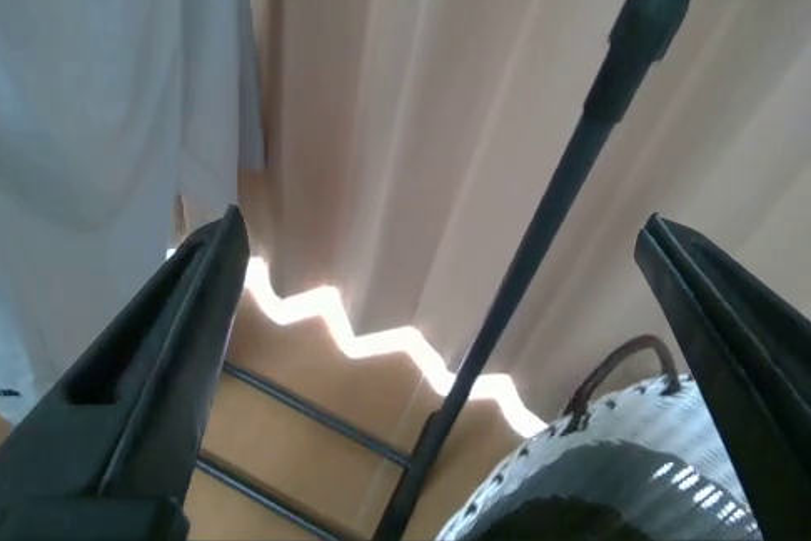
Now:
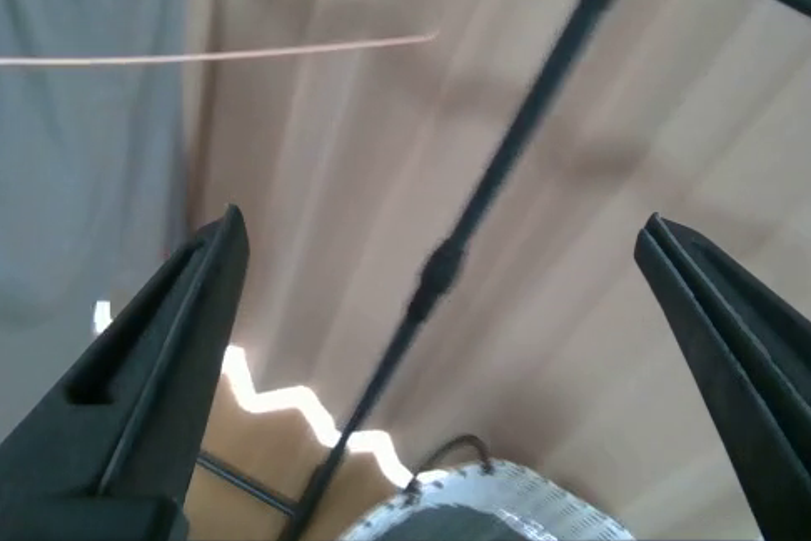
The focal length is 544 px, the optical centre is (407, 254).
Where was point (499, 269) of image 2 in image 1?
[661, 123]
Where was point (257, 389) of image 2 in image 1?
[356, 332]
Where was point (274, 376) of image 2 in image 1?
[373, 317]
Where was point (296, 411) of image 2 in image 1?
[402, 354]
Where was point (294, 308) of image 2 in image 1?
[396, 218]
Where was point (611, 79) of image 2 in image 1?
out of view
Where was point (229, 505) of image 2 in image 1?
[336, 457]
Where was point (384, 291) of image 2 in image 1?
[506, 179]
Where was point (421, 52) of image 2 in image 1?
out of view
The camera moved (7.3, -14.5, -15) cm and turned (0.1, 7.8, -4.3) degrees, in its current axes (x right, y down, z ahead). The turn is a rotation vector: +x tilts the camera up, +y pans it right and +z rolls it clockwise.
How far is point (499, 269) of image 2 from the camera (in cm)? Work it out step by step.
Match in image 1: (661, 123)
Lens distortion: small
Without the rotation = (661, 123) rotated by (-0.1, -7.8, 4.3) degrees = (584, 147)
Disparity in y = 147 − 269 = -122 px
Pixels from centre = 147 − 254 = -107 px
Depth = (focal length × move down − pixels from centre × move ahead) / disparity = (544 × (-14.5) − (-107) × (-15)) / (-122) = (-7888 − 1605) / (-122) = -9493 / (-122) = 77.8 cm
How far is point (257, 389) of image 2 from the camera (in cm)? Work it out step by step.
Match in image 1: (356, 332)
Lens distortion: small
Without the rotation = (356, 332) rotated by (-0.1, -7.8, 4.3) degrees = (274, 328)
Disparity in y = 328 − 389 = -61 px
Pixels from centre = 328 − 254 = 74 px
Depth = (focal length × move down − pixels from centre × move ahead) / disparity = (544 × (-14.5) − 74 × (-15)) / (-61) = (-7888 − (-1110)) / (-61) = -6778 / (-61) = 111.1 cm
